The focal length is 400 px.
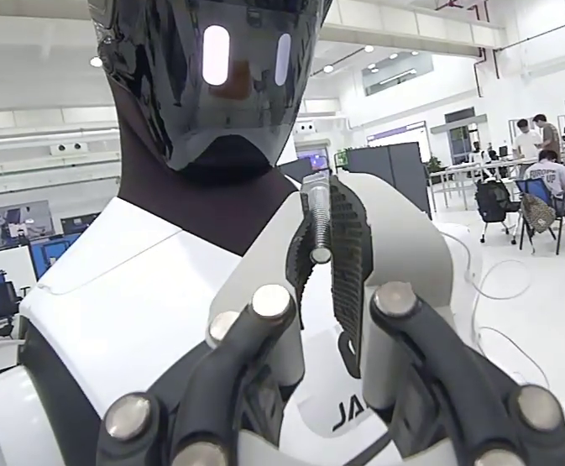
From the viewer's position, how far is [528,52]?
20.302 ft

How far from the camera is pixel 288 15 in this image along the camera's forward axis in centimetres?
26.9

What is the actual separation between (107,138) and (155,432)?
23.092 feet

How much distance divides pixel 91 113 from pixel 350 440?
700.2 cm

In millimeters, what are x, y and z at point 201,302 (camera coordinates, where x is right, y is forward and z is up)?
(-51, 263, -43)

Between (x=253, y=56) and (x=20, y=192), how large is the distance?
6.714m

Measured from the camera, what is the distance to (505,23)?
6409mm

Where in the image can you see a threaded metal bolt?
(318, 232)

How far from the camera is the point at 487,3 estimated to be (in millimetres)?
6444

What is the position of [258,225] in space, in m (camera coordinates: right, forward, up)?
(-0.021, 0.308, 0.004)

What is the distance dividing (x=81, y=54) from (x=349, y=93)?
12.858 ft

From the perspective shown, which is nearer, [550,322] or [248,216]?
[248,216]

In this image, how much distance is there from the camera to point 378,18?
5960 millimetres

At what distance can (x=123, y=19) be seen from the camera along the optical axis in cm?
25.5

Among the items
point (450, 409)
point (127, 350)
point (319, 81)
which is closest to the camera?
point (450, 409)

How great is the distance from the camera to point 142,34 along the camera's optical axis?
0.257 metres

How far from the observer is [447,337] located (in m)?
0.077
